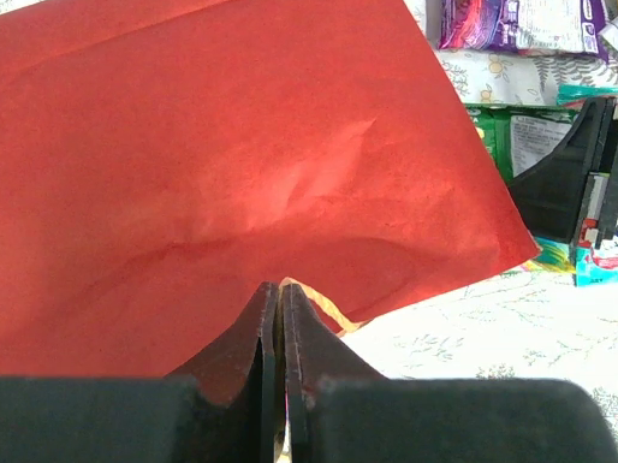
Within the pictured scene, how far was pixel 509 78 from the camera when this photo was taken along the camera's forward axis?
437 millimetres

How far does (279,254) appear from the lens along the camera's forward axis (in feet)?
0.801

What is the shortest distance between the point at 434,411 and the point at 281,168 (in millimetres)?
233

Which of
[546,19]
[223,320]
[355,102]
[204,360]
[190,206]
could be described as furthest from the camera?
[546,19]

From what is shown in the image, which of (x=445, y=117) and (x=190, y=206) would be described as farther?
(x=445, y=117)

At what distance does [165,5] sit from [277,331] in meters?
0.253

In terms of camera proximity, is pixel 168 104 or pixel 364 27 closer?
pixel 168 104

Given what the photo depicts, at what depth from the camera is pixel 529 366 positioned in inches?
15.77

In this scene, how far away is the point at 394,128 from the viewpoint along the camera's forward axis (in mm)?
270

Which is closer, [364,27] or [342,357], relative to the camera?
[342,357]

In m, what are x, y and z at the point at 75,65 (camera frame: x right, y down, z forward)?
(-0.139, -0.099, 0.270)

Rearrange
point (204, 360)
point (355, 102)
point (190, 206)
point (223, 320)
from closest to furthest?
point (204, 360) < point (223, 320) < point (190, 206) < point (355, 102)

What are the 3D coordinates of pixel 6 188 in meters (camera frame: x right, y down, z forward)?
(-0.167, -0.024, 0.249)

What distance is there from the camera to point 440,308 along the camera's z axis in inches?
15.65

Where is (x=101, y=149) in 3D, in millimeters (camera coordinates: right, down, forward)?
(-117, -46, 258)

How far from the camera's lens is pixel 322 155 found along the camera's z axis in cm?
26.3

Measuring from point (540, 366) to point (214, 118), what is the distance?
1.106 ft

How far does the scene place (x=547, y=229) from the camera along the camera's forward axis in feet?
1.131

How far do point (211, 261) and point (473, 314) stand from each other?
252mm

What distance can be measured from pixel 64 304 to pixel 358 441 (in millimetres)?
245

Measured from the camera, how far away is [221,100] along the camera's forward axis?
0.268m

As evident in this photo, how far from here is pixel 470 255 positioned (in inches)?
9.50

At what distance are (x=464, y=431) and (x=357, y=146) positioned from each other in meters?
0.242
